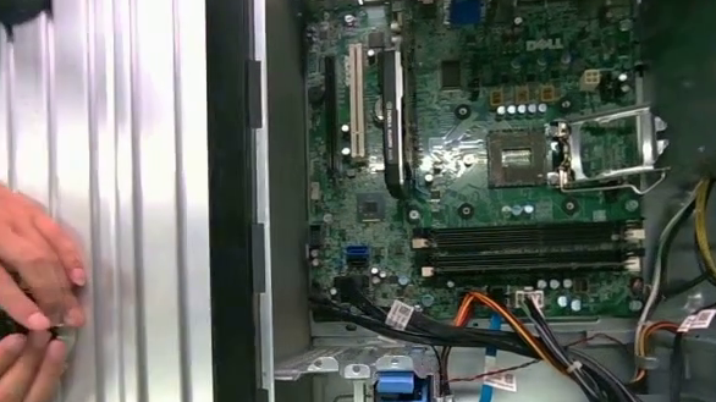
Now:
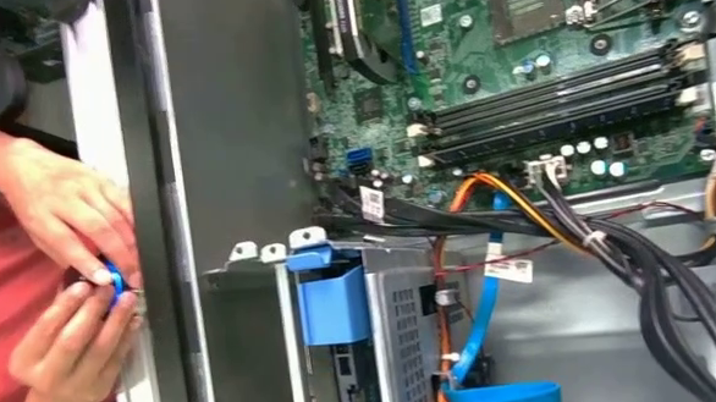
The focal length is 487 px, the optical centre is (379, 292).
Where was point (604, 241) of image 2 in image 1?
[581, 370]
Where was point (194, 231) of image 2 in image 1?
[272, 339]
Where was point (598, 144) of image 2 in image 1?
[565, 284]
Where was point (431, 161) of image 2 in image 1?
[432, 273]
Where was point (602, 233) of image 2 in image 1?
[580, 363]
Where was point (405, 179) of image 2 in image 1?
[401, 280]
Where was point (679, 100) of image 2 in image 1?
[627, 266]
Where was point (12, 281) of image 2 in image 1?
out of view
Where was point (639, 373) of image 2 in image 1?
out of view
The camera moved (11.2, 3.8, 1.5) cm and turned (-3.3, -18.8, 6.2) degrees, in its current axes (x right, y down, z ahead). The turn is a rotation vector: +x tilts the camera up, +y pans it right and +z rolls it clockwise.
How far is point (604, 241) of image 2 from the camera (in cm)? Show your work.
In image 1: (581, 370)
Lens distortion: small
Without the rotation = (581, 370) rotated by (3.3, 18.8, -6.2) degrees = (813, 319)
Parallax in x = 813 - 604 = 209 px
Pixels from centre = 813 - 379 = 434 px
Depth = (focal length * move right - pixels from centre * move ahead) / parallax = (487 * 11.2 - 434 * 1.5) / 209 = (5454.4 - 651) / 209 = 4803.4 / 209 = 23.0 cm
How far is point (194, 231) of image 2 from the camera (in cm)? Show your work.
In image 1: (272, 339)
Lens distortion: small
Without the rotation = (272, 339) rotated by (3.3, 18.8, -6.2) degrees = (438, 313)
Parallax in x = 438 - 194 = 244 px
Pixels from centre = 438 - 379 = 59 px
Depth = (focal length * move right - pixels from centre * move ahead) / parallax = (487 * 11.2 - 59 * 1.5) / 244 = (5454.4 - 88.5) / 244 = 5365.9 / 244 = 22.0 cm
